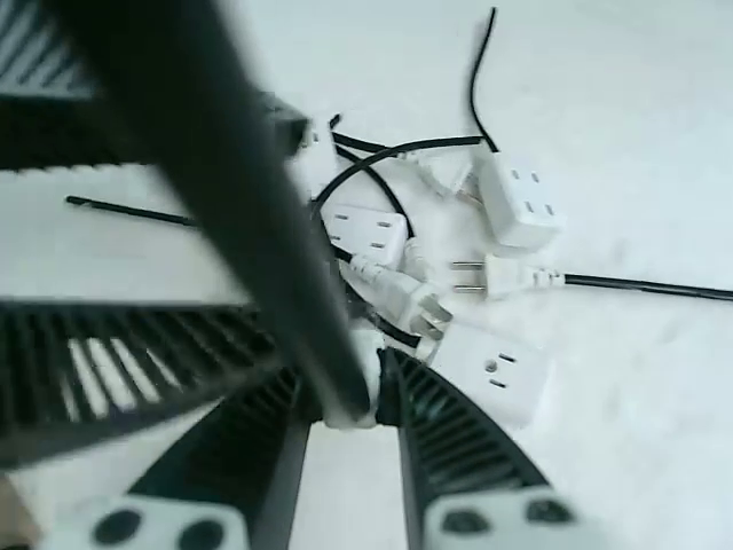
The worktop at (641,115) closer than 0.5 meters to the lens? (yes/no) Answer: Yes.
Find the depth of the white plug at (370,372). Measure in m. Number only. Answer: 0.120
